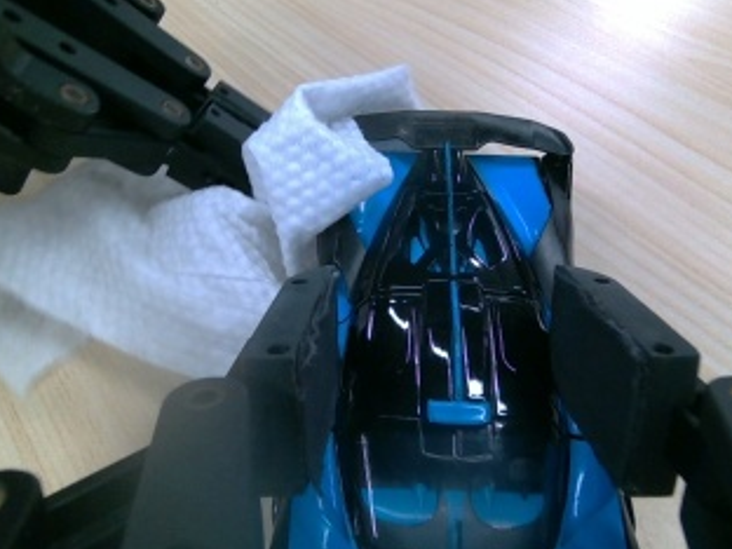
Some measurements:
Q1. Find the distance between the spot at pixel [177, 163] and the camera. [centimeters] Number only.
A1. 14

Q2. Say the depth of the spot at pixel [587, 238]. [centimeters] Number only.
A2. 16

Q3. Need the camera-distance difference: the spot at pixel [416, 360] minus the spot at pixel [674, 341]. [centimeters] Number only.
A3. 2

Q4. Tell me the distance from the viewpoint to the spot at pixel [165, 348]. [centimeters] Number only.
A4. 14

Q5. Quick one: depth of the spot at pixel [73, 151] in centimeters? Number only.
A5. 12

Q6. the depth at the spot at pixel [219, 245] in centimeters? Number only.
A6. 14

Q7. How far is the spot at pixel [73, 151] located from the spot at pixel [219, 245] in centimeters? Number only.
A7. 4

